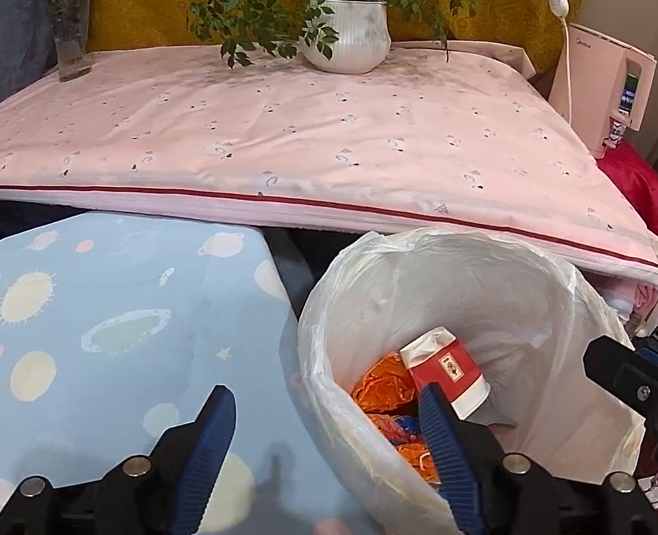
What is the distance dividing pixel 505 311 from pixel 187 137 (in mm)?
380

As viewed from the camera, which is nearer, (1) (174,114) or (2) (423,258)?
(2) (423,258)

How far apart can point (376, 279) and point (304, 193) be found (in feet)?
0.311

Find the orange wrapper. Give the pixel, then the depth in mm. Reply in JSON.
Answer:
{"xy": [383, 383], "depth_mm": 371}

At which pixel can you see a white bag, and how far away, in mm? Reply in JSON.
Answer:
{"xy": [449, 243], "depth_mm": 311}

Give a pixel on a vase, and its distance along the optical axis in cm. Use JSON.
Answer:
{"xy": [72, 41], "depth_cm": 72.0}

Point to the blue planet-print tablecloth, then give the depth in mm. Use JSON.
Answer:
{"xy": [44, 383], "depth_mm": 208}

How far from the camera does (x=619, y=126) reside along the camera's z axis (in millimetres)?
616

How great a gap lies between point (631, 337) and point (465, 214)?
1.747 ft

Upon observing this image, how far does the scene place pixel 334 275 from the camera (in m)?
0.254

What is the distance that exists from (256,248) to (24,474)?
0.840ft

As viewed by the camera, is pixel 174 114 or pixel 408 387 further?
pixel 174 114

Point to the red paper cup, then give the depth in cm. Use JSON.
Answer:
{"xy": [442, 371], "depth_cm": 34.6}

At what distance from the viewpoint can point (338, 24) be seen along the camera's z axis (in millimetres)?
537

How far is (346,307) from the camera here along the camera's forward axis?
27.2 cm

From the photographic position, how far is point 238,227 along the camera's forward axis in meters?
0.341

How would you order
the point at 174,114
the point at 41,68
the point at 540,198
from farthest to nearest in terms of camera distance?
1. the point at 41,68
2. the point at 174,114
3. the point at 540,198

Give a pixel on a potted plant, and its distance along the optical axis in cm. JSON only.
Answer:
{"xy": [346, 35], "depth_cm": 54.8}

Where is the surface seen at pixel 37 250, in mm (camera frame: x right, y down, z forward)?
(-298, -22, 310)

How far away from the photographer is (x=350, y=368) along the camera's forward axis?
0.340 m

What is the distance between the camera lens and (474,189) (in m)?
0.332

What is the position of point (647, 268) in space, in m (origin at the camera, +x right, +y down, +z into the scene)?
(0.313, -0.004, 0.281)

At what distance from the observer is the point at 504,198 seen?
32.2 centimetres
